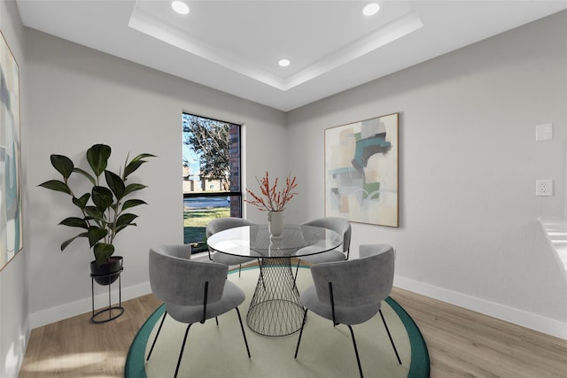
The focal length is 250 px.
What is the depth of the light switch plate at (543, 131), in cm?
210.2
